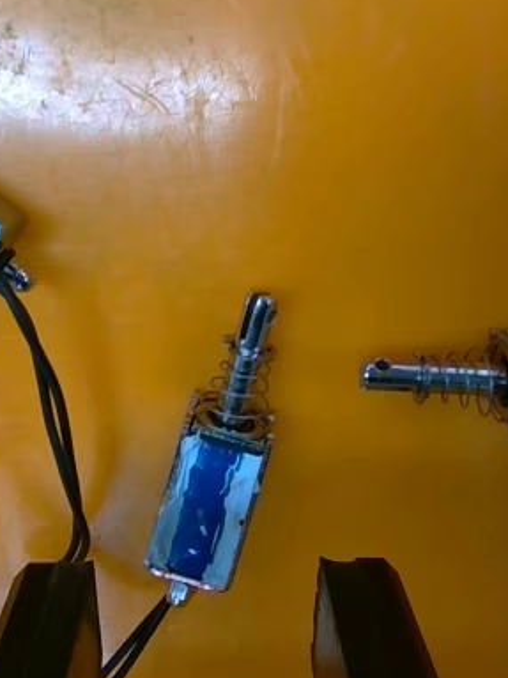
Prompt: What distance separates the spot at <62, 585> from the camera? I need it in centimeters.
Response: 9.7 cm.

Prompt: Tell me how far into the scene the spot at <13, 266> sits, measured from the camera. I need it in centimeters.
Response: 11.4 cm.

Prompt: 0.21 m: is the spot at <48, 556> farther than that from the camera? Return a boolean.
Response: False

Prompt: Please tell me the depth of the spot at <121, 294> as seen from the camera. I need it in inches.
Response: 4.9 in.

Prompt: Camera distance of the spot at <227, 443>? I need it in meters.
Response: 0.120 m.

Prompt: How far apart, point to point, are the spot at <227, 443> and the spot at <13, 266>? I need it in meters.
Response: 0.047 m.

